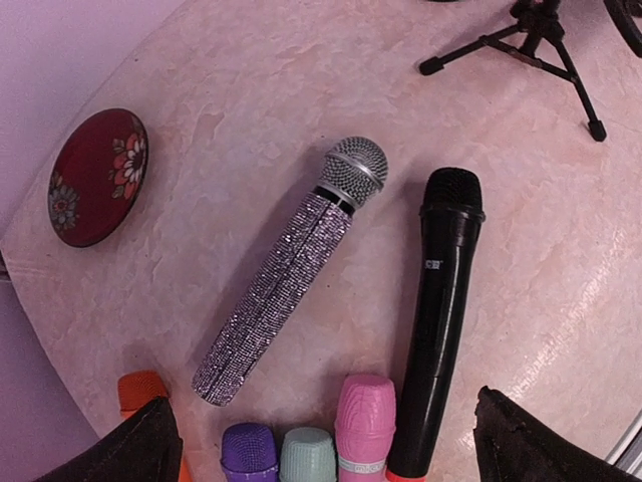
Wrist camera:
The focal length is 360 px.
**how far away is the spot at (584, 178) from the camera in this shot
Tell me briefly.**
Around 26.0 centimeters.

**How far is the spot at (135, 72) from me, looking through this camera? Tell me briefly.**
Looks like 36.3 centimeters.

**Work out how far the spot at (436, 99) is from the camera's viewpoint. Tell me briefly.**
The camera is 29.5 centimeters from the spot at (436, 99).

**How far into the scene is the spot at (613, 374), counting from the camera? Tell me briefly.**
Its depth is about 22.6 centimeters.

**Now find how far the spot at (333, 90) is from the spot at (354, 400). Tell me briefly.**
Somewhere around 26.4 centimeters.

